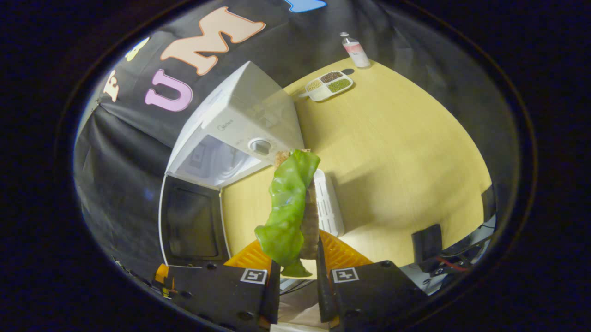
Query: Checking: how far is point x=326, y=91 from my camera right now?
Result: 39.3 cm.
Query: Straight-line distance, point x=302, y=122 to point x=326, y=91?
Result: 14.6 cm.
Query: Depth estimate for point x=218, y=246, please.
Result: 38.8 cm.
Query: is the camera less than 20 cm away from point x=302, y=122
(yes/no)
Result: No.
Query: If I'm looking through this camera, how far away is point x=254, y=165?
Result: 41.4 cm.
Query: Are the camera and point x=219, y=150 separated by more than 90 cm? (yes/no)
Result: No.
